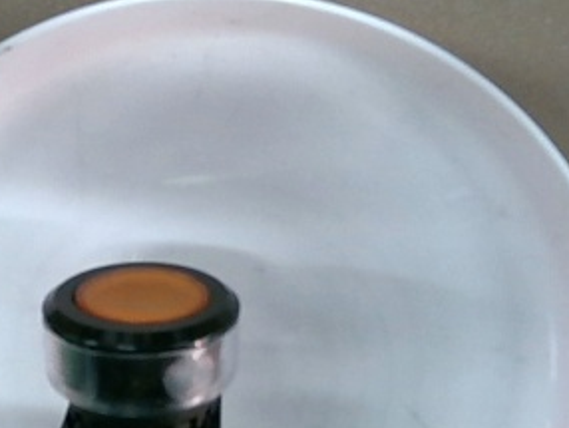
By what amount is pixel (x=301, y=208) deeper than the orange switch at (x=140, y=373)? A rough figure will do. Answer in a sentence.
Subtracting the depth of the orange switch at (x=140, y=373) from that of pixel (x=301, y=208) gives 55mm.

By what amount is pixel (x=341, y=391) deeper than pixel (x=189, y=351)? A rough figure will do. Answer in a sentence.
Subtracting the depth of pixel (x=189, y=351) from that of pixel (x=341, y=391) gives 66mm.

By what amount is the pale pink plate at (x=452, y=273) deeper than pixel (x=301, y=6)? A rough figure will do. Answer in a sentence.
Subtracting the depth of pixel (x=301, y=6) from that of the pale pink plate at (x=452, y=273) gives 28mm.

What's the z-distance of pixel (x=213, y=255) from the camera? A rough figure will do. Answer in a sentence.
The range from the camera to pixel (x=213, y=255) is 181mm.

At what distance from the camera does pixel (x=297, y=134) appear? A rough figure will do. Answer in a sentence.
The camera depth at pixel (x=297, y=134) is 172mm.

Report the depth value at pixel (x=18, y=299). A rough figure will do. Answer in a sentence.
From the viewpoint of this photo, pixel (x=18, y=299) is 181mm away.

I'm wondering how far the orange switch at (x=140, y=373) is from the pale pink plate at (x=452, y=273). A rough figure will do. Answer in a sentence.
Measured in 3D, the distance from the pale pink plate at (x=452, y=273) to the orange switch at (x=140, y=373) is 86mm.

